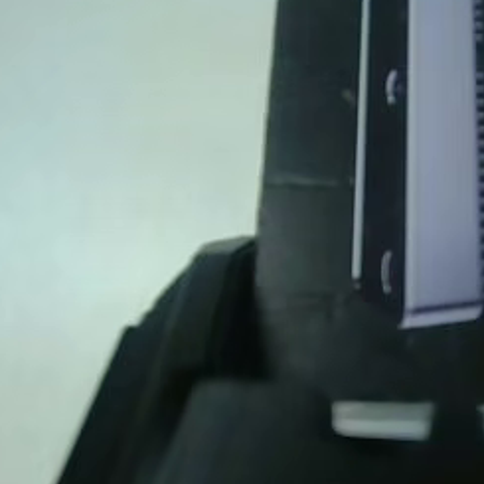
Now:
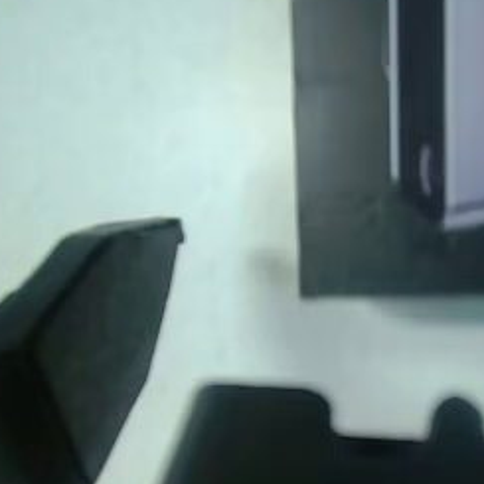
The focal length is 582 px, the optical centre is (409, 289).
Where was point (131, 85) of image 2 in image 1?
[107, 266]
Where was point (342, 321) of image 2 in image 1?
hidden
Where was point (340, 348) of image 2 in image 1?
hidden
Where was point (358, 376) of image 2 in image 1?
out of view
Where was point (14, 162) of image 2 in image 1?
out of view
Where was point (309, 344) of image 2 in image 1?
hidden
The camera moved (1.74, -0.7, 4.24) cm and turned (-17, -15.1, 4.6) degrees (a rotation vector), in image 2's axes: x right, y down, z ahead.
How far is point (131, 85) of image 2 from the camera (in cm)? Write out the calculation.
Same point in image 1: (107, 266)
Lens distortion: small
With the camera's turn undone = (107, 266) rotated by (17, 15.1, -4.6) degrees = (265, 114)
Parallax in x = 265 - 131 = 134 px
Pixels from centre = 265 - 409 = -144 px
Depth = (focal length * move right - pixels from centre * move ahead) / parallax = (582 * 1.74 - (-144) * 4.24) / 134 = (1012.68 - (-610.56)) / 134 = 1623.24 / 134 = 12.1 cm
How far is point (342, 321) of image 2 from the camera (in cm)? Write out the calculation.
Same point in image 1: hidden, so can't triangulate
Depth ≈ 11.6 cm
